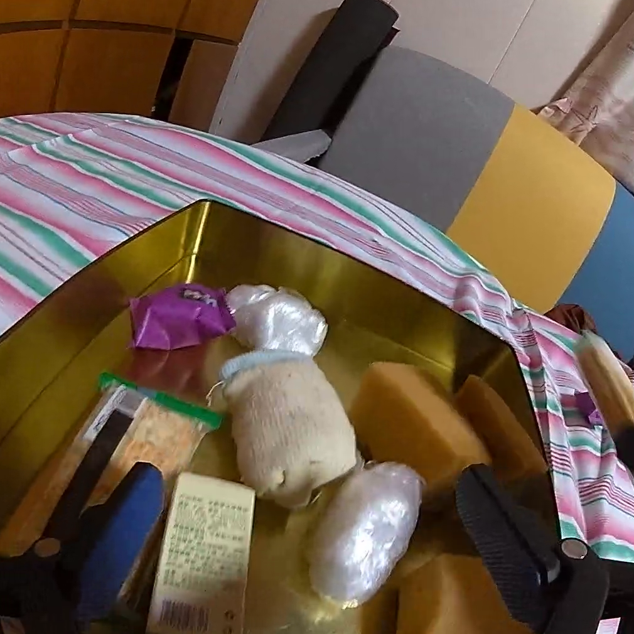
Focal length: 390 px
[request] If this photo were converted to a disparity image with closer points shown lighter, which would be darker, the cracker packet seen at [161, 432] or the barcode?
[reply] The cracker packet.
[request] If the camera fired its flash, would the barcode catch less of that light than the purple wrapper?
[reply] No.
